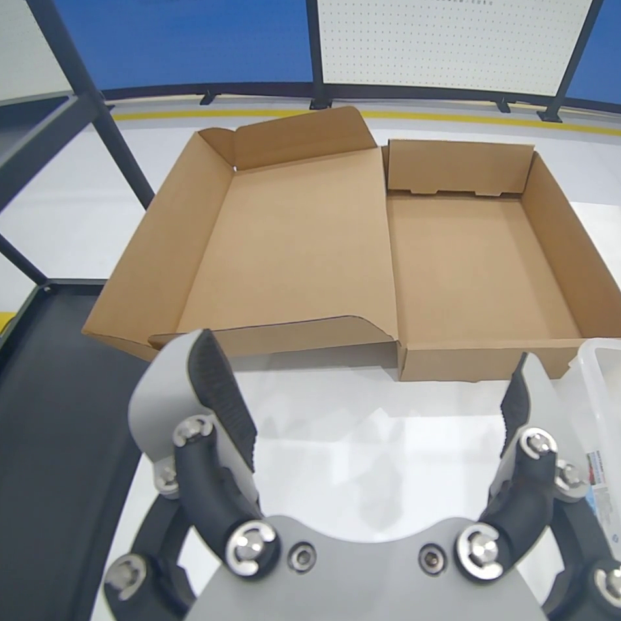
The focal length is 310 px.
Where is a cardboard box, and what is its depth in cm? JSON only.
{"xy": [275, 238], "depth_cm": 34.3}
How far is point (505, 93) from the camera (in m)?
1.497
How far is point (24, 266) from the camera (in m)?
0.469
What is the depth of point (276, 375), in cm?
30.6
